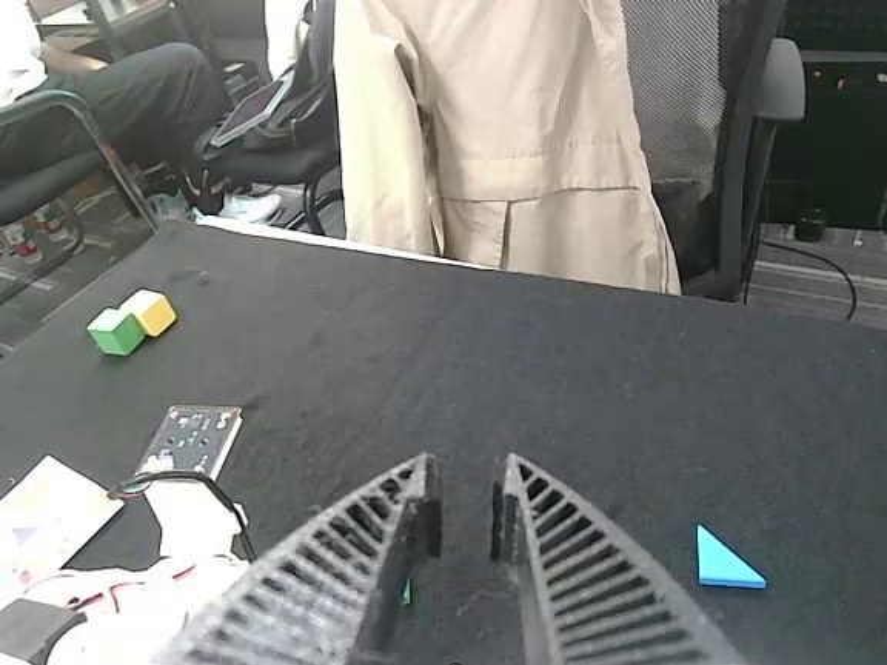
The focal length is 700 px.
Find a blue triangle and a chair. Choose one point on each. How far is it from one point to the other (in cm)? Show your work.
Blue triangle: pixel (724, 562), depth: about 39.4 cm
Chair: pixel (701, 125), depth: about 72.8 cm
Difference in the image plane: about 36.8 cm
Depth difference = 72.8 - 39.4 = 33.4 cm
Total distance = sqrt(difference in the image plane^2 + depth difference^2) = sqrt(36.8^2 + 33.4^2) = 49.7 cm
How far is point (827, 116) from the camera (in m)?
1.229
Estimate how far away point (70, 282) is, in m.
1.833
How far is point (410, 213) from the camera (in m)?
0.766
